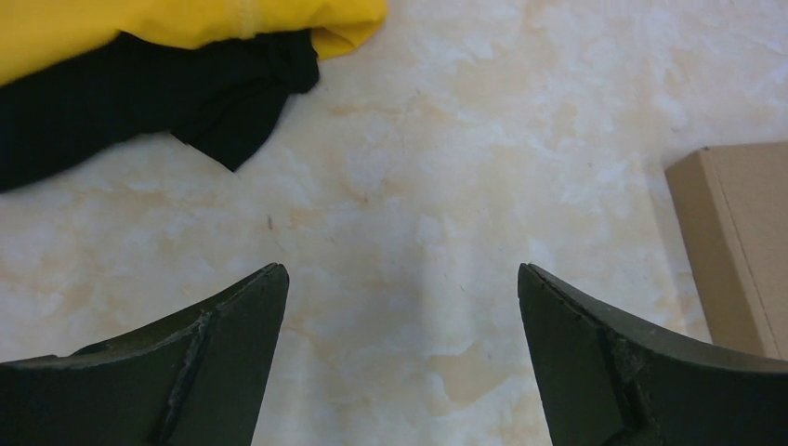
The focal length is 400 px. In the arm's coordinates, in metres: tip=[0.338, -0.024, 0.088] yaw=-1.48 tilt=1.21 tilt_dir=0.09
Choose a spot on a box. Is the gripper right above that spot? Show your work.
Box: at (728, 180)
Going straight down, the gripper lands at: (398, 303)
Error right in the image ≈ 0.174 m
Error up in the image ≈ 0.060 m
Image right, in the arm's axes = (cos(yaw), sin(yaw)) = (cos(-1.48), sin(-1.48)) = (0.091, -0.996)
Image up, in the arm's axes = (-sin(yaw), cos(yaw)) = (0.996, 0.091)
Move = error right × image right + error up × image up = 0.174 × (0.091, -0.996) + 0.060 × (0.996, 0.091) = (0.076, -0.168) m
Goal = tip + move = (0.338, -0.024) + (0.076, -0.168) = (0.414, -0.192) m
Distance to move = √(0.076² + (-0.168)²) = 0.184 m
Lined up (within 0.02 m)? 0.184 ≥ 0.02, so no
